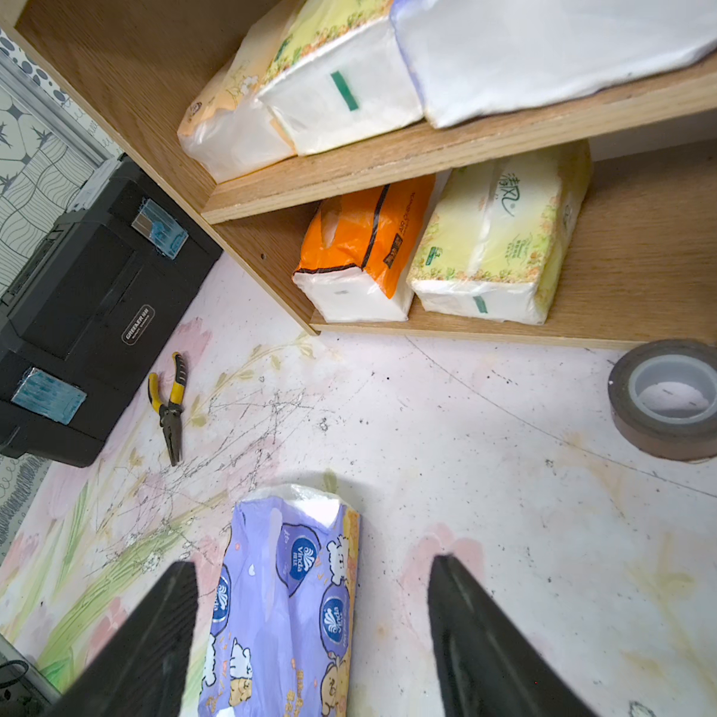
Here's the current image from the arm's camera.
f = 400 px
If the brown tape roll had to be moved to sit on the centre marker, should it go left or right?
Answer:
left
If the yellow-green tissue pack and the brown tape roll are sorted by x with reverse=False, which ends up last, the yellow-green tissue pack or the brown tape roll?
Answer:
the brown tape roll
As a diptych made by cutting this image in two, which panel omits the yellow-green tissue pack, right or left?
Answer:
left
